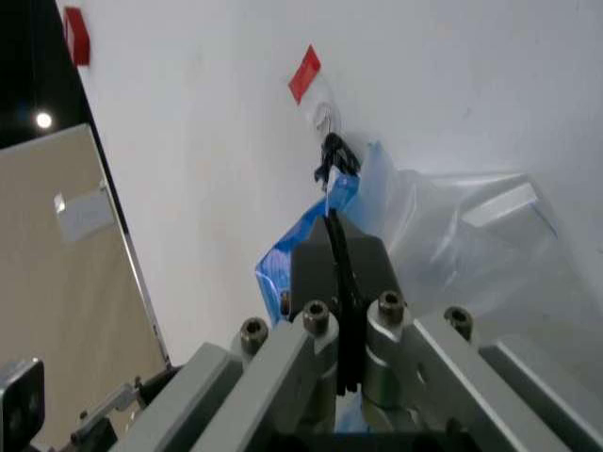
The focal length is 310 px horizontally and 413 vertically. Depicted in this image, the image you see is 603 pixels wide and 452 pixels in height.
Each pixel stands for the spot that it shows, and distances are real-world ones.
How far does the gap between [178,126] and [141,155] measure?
0.725 feet

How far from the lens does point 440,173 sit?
0.275m

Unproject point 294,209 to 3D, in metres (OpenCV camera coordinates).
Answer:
(-0.005, -0.018, 0.416)

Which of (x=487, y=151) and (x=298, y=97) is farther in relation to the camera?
(x=298, y=97)

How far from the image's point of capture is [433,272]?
0.259m

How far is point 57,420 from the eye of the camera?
5.433 feet

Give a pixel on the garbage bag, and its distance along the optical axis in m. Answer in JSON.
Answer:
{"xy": [443, 236], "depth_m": 0.259}

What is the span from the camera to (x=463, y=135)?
258mm

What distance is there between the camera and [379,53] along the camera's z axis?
0.973 feet

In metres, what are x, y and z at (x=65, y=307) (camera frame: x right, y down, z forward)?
(-1.377, 0.356, 1.785)

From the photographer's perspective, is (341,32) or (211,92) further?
(211,92)

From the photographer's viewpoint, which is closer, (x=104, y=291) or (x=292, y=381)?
(x=292, y=381)

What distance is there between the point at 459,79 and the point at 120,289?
6.976ft

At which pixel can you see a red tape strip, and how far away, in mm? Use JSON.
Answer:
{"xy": [303, 73], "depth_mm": 366}

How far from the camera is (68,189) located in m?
1.935

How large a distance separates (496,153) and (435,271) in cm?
8.5

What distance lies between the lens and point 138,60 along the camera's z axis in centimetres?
67.6

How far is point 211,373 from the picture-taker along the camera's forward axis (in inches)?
2.80

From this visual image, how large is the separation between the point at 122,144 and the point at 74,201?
1429mm

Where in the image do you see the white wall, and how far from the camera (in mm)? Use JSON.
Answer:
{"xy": [452, 85], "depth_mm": 257}

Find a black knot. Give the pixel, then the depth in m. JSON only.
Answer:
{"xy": [332, 155], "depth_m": 0.331}
